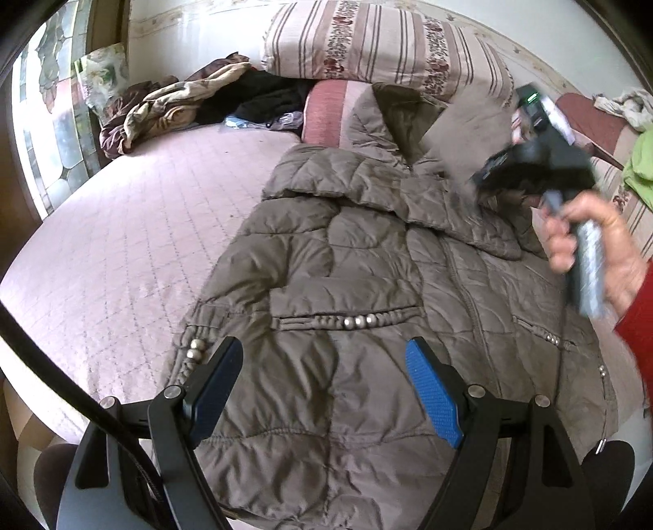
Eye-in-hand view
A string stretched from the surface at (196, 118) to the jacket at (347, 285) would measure 78.6 cm.
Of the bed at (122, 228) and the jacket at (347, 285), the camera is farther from the bed.
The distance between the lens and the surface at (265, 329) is 19.0 cm.
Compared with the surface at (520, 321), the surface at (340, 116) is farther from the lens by 35.3 cm.
